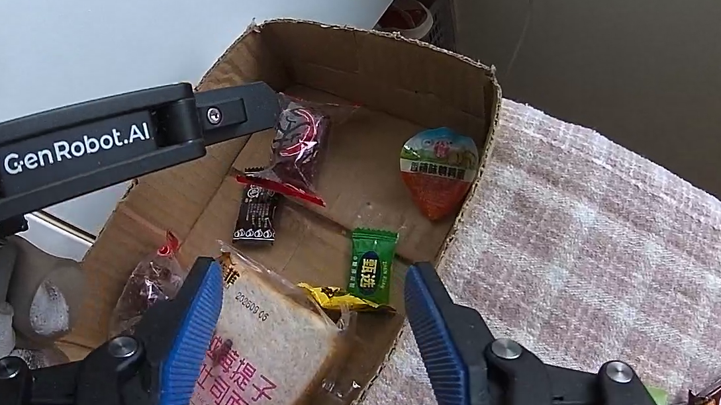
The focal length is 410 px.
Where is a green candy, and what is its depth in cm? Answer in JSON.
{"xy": [373, 270], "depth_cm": 20.9}
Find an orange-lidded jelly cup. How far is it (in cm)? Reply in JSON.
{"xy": [437, 171], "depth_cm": 20.5}
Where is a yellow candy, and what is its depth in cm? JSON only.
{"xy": [345, 300], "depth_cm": 19.4}
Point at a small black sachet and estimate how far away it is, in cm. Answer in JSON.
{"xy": [259, 214], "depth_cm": 24.9}
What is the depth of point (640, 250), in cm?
16.3
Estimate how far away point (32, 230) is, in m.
0.24
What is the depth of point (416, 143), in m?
0.21
